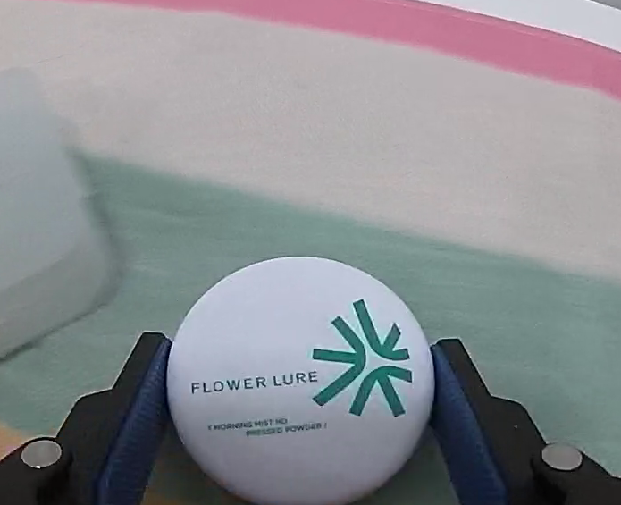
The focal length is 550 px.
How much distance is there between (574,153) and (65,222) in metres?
0.154

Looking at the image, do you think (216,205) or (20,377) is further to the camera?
(216,205)

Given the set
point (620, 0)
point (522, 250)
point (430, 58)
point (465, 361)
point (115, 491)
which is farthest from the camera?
point (620, 0)

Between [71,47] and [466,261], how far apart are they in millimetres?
167

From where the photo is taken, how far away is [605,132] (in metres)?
0.171

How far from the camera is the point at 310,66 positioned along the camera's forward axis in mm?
184

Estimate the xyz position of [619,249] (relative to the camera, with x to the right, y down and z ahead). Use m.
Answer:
(0.092, 0.001, 0.147)

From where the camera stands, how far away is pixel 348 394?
10.5 centimetres

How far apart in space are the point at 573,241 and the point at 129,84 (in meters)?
0.155

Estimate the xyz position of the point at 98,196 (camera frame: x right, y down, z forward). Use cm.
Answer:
(-6.3, -1.6, 15.5)

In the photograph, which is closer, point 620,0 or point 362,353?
point 362,353

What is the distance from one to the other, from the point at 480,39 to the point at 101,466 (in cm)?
19.2

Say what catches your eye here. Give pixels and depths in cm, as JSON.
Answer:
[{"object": "striped cloth", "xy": [561, 145], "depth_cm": 16.7}, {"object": "white round compact", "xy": [293, 404], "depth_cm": 10.3}]

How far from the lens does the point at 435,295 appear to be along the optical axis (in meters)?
0.140

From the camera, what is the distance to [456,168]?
16.1 centimetres

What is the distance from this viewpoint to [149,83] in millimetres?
180

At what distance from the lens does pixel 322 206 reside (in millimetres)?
154

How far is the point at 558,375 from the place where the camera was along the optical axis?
12.8 cm
